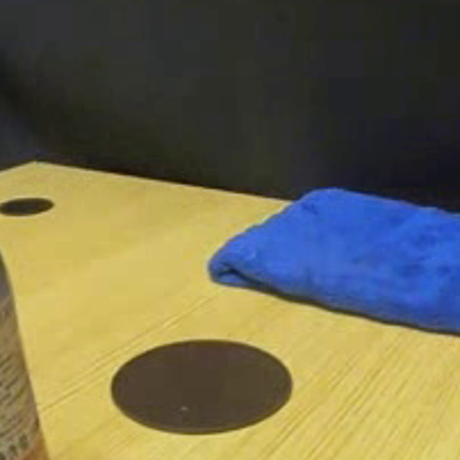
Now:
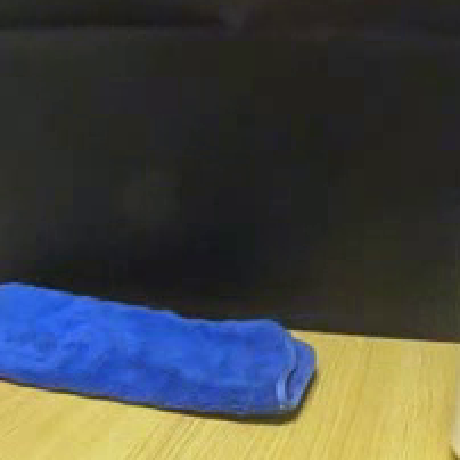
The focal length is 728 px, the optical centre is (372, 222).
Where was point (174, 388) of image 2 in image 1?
out of view
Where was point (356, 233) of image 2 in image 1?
out of view
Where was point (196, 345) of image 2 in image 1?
out of view
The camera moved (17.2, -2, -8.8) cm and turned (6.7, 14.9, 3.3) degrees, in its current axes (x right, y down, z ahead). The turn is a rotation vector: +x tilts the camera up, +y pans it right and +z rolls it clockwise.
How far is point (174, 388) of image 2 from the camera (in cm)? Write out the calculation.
In image 1: out of view, so can't triangulate
Estimated depth ≈ 49.7 cm
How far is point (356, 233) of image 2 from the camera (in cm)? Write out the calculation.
In image 1: out of view, so can't triangulate
Estimated depth ≈ 60.6 cm
